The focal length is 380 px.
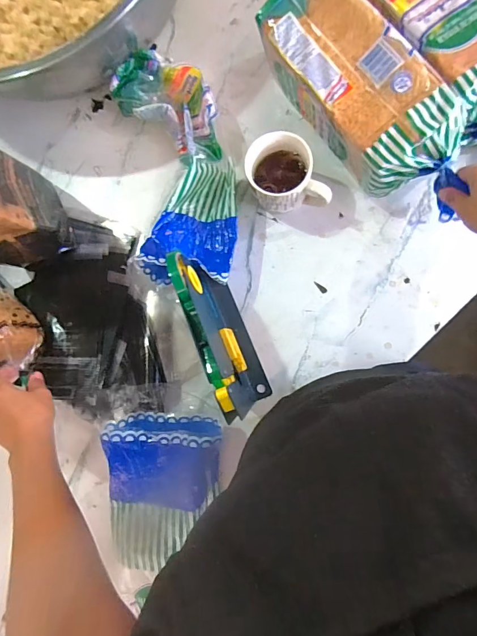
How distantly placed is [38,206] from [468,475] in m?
0.590

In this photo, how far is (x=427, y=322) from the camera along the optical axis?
20.65 inches

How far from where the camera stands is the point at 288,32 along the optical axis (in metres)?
0.481

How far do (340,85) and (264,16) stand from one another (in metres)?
0.141

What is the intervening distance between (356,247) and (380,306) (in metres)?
0.091

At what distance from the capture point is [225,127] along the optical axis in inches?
23.48

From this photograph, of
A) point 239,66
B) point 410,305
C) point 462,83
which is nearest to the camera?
point 462,83

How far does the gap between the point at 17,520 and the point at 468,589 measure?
408mm

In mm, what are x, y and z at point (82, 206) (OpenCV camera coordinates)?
(-260, -186, 627)

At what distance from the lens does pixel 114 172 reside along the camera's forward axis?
0.627m

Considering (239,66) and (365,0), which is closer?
(365,0)

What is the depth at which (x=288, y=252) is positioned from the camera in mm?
567

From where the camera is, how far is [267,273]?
0.569 m

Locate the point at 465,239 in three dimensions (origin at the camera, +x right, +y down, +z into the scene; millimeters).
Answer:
(318, -110, 527)

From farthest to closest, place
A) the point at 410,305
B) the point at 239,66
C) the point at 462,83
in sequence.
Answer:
the point at 239,66
the point at 410,305
the point at 462,83

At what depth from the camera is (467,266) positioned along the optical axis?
520mm

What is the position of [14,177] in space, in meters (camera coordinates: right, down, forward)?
(-0.306, -0.192, 0.515)

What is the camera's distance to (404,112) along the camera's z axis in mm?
444

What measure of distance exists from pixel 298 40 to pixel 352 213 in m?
0.231

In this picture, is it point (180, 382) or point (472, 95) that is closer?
point (472, 95)

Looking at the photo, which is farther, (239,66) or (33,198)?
(239,66)

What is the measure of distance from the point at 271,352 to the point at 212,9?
56.2 centimetres

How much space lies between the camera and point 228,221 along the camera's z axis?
1.737 ft
